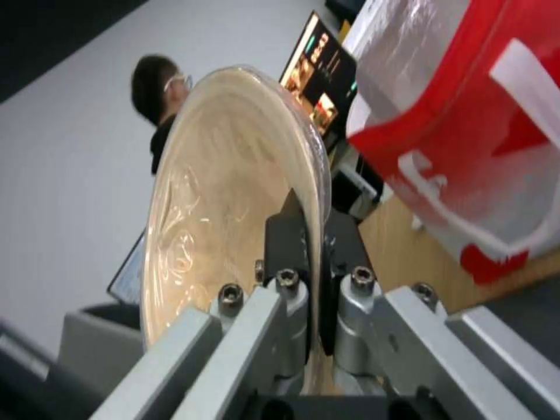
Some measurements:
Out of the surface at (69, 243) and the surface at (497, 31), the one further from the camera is the surface at (69, 243).
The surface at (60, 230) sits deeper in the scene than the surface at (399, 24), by 1699 millimetres.
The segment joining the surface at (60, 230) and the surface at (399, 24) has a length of 2605 millimetres.
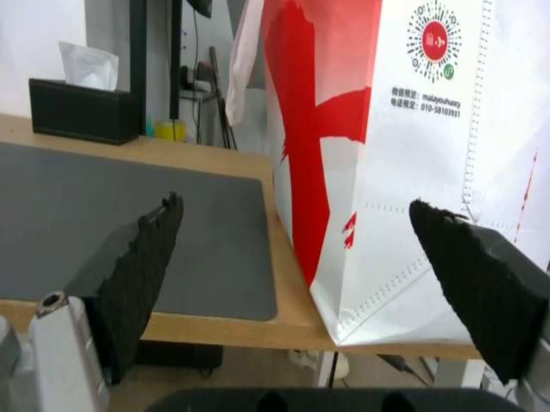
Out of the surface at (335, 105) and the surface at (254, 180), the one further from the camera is the surface at (254, 180).
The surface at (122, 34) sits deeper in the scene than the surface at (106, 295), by 868 millimetres.
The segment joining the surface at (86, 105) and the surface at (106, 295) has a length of 736 millimetres.
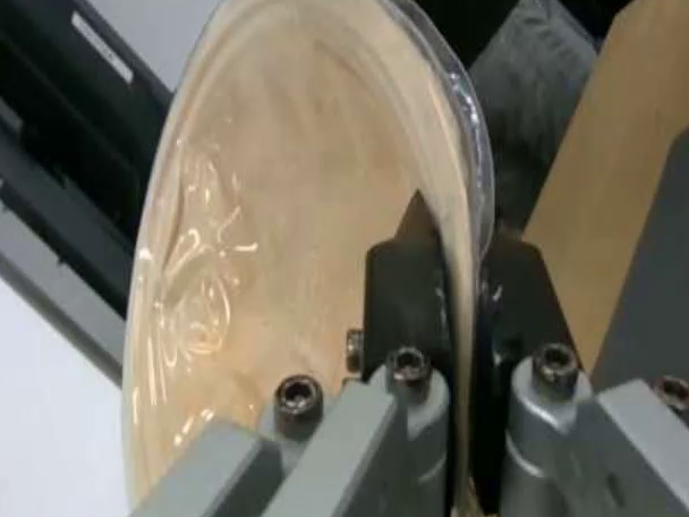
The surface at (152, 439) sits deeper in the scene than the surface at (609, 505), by 129 millimetres.
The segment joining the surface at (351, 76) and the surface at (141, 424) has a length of 127 millimetres.
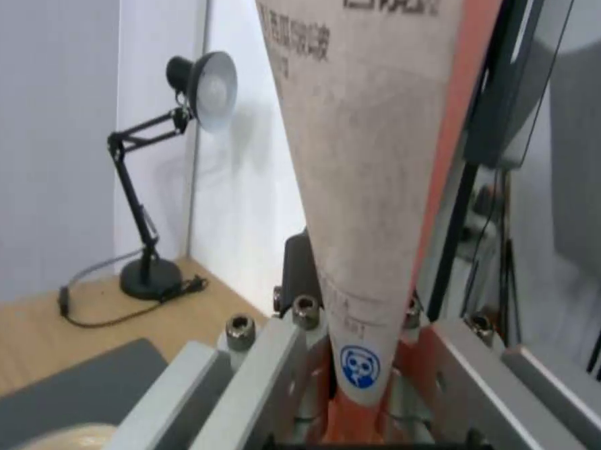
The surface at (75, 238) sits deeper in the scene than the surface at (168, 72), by 424 millimetres.
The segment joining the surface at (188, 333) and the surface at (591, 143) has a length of 1523 millimetres.
